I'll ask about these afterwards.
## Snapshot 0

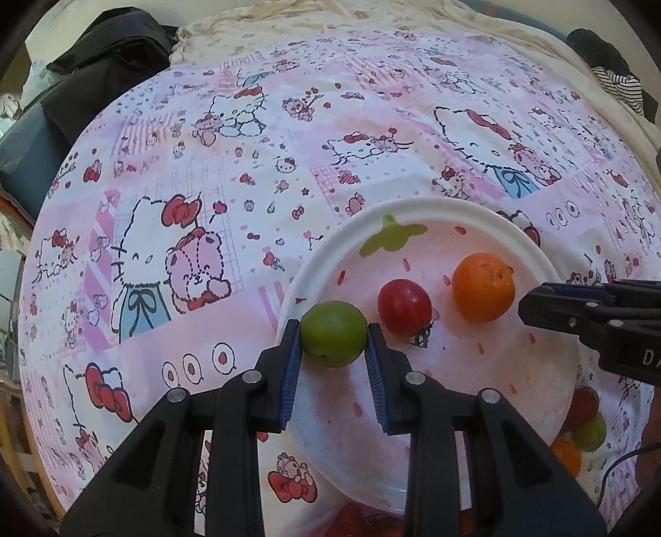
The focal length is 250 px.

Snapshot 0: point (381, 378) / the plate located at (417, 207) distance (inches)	4.8
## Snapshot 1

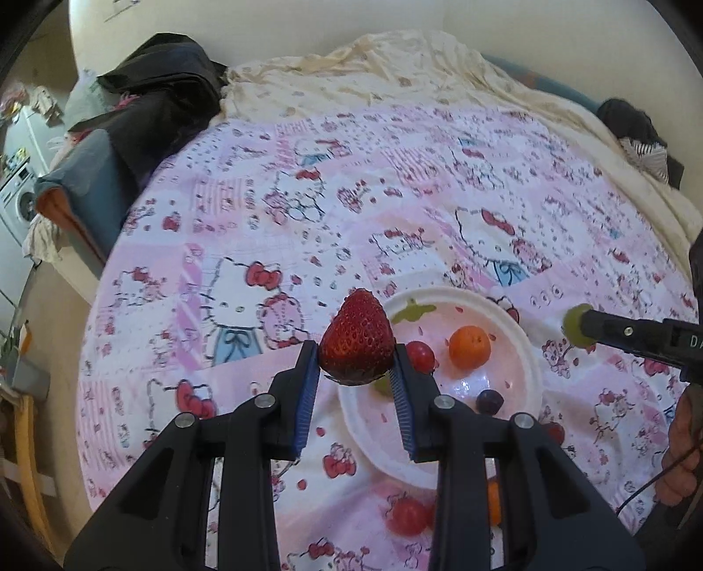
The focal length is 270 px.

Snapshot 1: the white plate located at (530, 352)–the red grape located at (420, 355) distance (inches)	4.8
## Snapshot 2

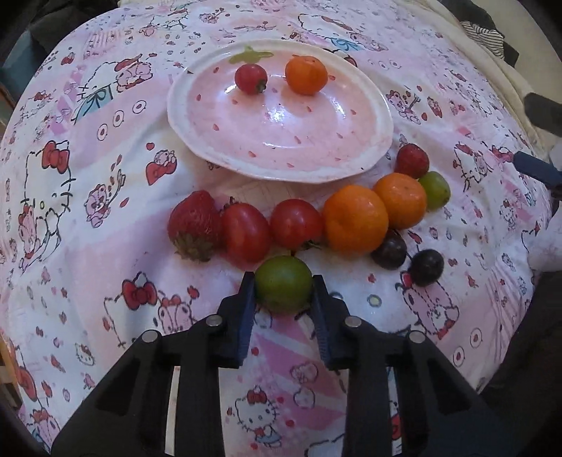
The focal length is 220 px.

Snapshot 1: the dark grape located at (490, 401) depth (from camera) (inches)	8.2
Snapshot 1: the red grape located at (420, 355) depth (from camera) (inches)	9.1
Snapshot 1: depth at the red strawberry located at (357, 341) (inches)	4.2
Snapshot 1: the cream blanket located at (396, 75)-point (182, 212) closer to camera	point (182, 212)
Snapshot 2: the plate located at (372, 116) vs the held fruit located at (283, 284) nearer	held fruit
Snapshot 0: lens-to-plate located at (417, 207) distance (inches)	6.4
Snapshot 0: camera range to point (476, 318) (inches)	5.2
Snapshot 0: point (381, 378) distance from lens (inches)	3.2
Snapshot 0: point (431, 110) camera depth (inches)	9.0
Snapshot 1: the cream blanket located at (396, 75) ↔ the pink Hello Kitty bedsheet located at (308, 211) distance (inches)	37.8
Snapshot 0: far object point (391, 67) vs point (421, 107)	point (391, 67)
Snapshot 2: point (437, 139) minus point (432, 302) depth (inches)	1.9
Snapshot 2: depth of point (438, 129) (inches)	7.6
